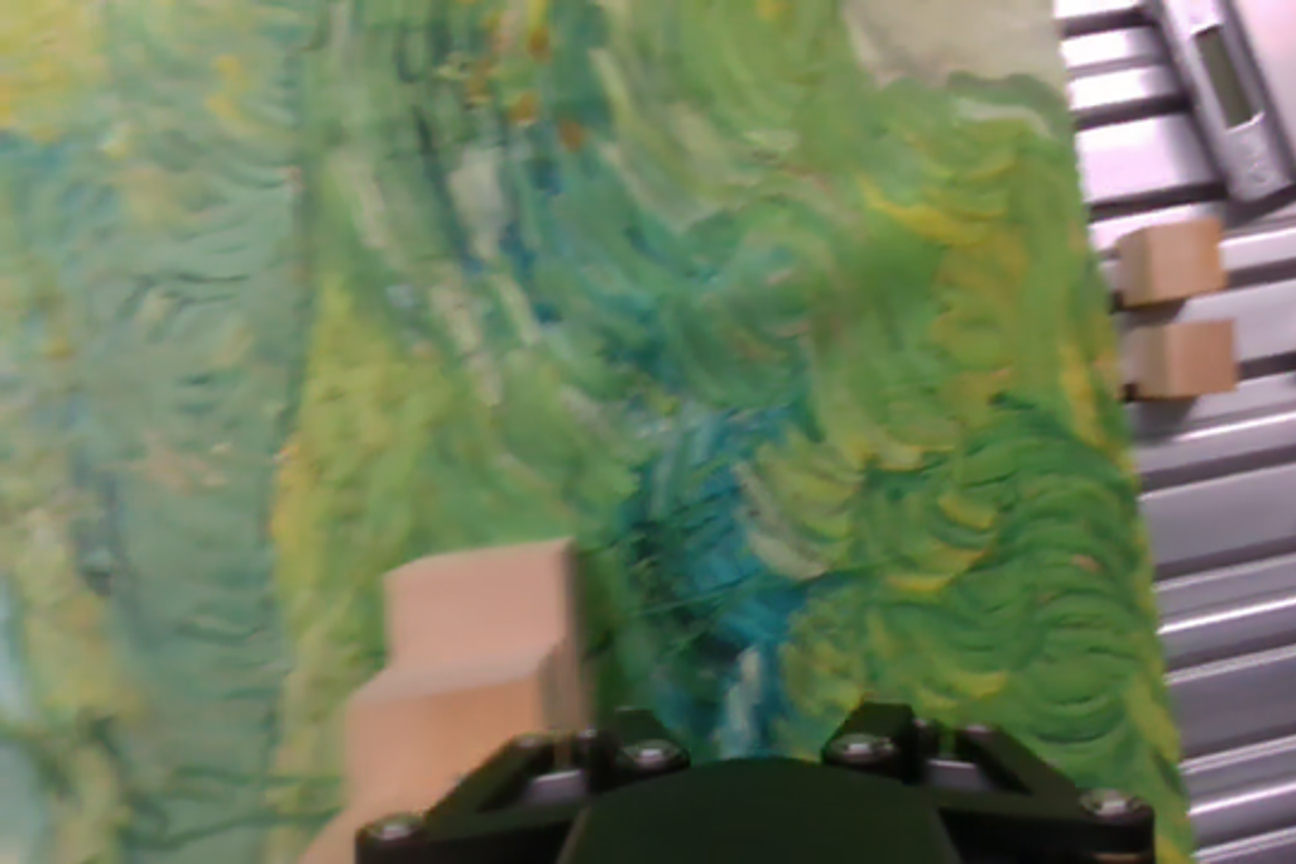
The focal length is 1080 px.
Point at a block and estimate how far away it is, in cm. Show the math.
Position in the image: (1170, 253)
Opposite edges: (1165, 224), (1177, 300)
Apparent size = sqrt((1177 - 1165)**2 + (300 - 224)**2) = 77 px
True size ~ 3.2 cm
Depth = focal length * true size / apparent size = 1080 * 3.2 / 77 = 44.9 cm
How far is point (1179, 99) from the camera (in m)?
0.477
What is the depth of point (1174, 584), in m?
0.474
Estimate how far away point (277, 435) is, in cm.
43.5
